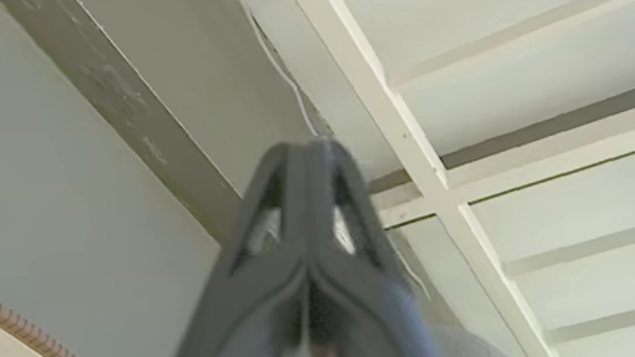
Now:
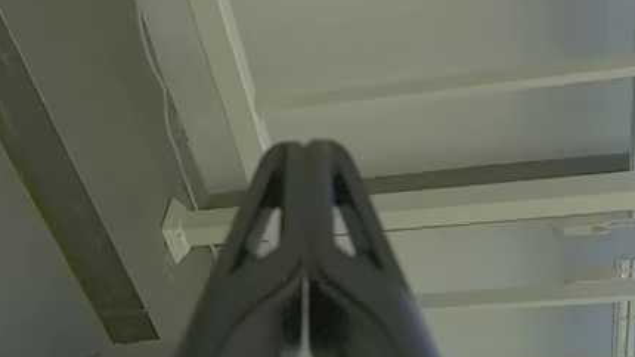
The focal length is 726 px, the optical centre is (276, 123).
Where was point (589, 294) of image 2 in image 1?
out of view
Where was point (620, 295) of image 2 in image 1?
out of view
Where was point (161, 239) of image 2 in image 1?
hidden
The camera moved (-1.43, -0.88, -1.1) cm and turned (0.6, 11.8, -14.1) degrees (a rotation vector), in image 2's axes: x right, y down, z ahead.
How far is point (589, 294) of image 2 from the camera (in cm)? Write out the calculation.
Same point in image 1: out of view, so can't triangulate
Depth ≈ 105.0 cm
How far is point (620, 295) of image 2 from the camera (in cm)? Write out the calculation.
Same point in image 1: out of view, so can't triangulate
Depth ≈ 105.0 cm
